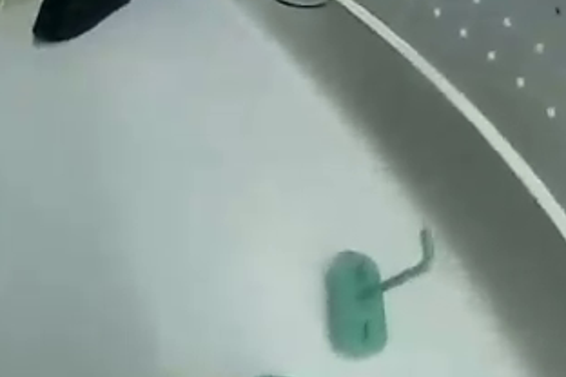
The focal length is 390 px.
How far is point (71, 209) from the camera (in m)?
0.174
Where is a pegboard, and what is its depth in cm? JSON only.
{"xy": [552, 22], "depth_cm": 13.9}
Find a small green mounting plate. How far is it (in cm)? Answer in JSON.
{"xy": [358, 327], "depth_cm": 14.5}
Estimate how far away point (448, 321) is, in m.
0.153
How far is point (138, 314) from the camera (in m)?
0.148
